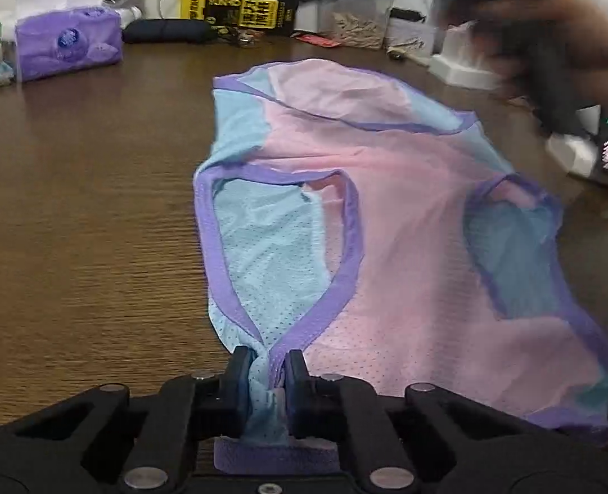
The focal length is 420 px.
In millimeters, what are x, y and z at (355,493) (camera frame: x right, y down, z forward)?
(9, 38, 57)

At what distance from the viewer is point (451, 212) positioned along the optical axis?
0.254 meters

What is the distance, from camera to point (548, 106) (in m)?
0.231

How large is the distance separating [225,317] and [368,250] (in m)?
0.082

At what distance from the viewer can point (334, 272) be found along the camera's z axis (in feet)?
0.673

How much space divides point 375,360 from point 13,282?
0.183 m

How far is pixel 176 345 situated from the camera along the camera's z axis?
0.174m

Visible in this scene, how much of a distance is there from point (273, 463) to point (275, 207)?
147 mm

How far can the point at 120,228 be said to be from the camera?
226 millimetres

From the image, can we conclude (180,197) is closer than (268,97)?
Yes

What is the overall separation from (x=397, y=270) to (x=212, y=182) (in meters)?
0.127

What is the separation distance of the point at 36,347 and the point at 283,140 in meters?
0.225

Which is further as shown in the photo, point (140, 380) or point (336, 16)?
point (336, 16)

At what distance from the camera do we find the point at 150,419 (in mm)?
74

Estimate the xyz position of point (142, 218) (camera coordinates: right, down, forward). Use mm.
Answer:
(-95, -17, 236)

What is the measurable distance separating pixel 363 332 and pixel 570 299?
148 mm

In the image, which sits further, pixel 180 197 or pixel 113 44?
pixel 113 44

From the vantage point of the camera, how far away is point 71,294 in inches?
7.19

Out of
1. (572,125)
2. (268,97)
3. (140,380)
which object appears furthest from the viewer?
(268,97)

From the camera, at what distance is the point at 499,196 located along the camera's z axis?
11.29 inches

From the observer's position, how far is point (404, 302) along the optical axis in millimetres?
190

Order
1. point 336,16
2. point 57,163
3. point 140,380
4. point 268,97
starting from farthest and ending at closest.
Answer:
point 336,16, point 268,97, point 57,163, point 140,380

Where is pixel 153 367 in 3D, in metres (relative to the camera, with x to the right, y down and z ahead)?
(-0.063, 0.051, 0.164)
